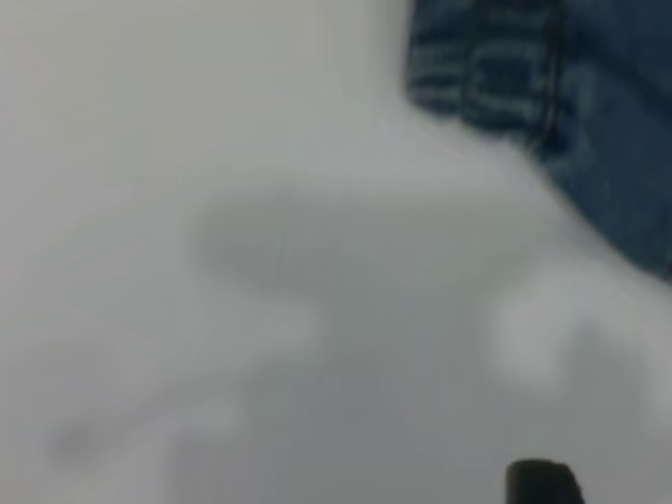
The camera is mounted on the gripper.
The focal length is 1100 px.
Estimate how far pixel column 40, row 286 lies from the waistband at column 481, row 4 in the physical scene. (Unit: cm) Roughly is fine. Tell me briefly.
The distance is about 14 cm.
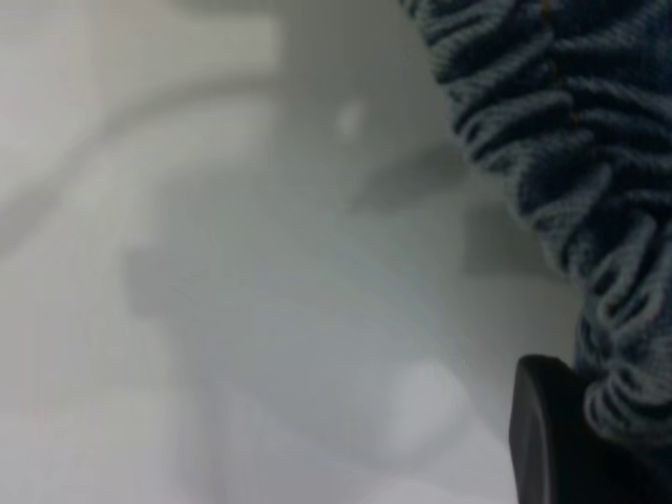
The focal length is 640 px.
Estimate how far pixel column 478, row 475 lies from pixel column 85, row 460 in the physical scene. (Unit: cm) Roughly is fine. Tell me briefly.
The distance is about 11 cm.
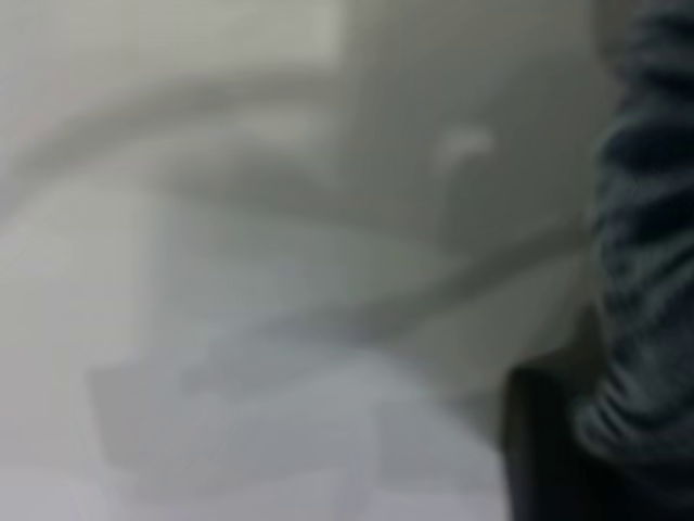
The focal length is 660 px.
Estimate how far pixel column 89, row 18 lies from pixel column 460, row 245 in the physical scene. (Unit: cm) Roughly is fine. Tell me briefly.
The distance is about 7 cm.
